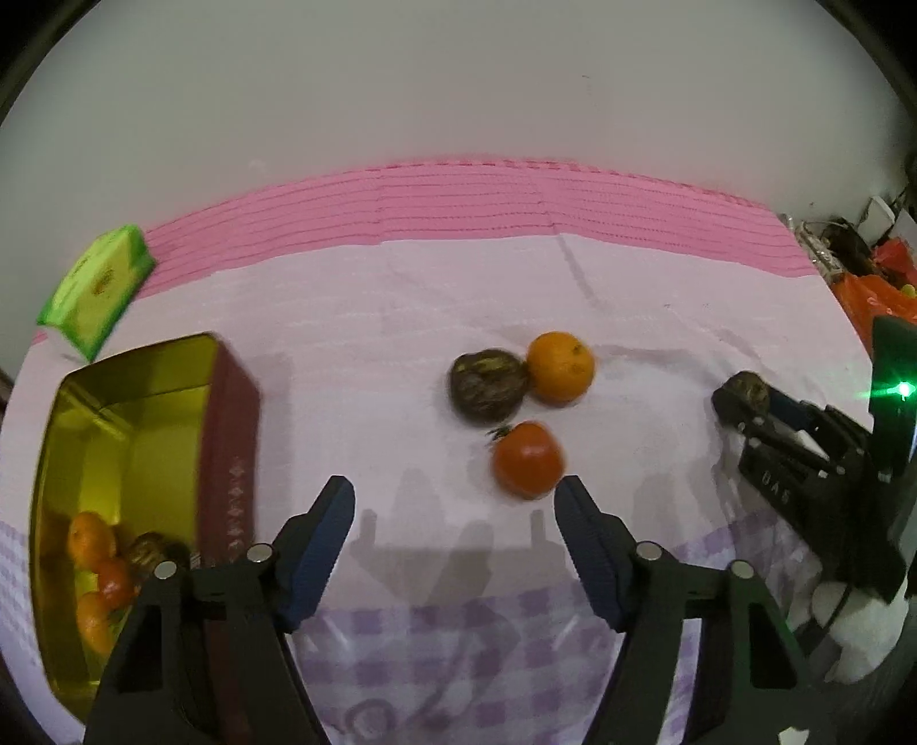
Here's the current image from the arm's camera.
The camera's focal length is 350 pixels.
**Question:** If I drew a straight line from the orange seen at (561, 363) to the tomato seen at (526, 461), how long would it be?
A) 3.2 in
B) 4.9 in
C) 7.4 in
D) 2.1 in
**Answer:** D

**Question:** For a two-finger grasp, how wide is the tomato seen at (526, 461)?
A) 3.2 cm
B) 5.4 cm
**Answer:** A

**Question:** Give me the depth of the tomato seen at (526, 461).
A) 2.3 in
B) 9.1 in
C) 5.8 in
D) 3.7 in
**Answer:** C

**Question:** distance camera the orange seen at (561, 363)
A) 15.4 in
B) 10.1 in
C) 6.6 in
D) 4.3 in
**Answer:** C

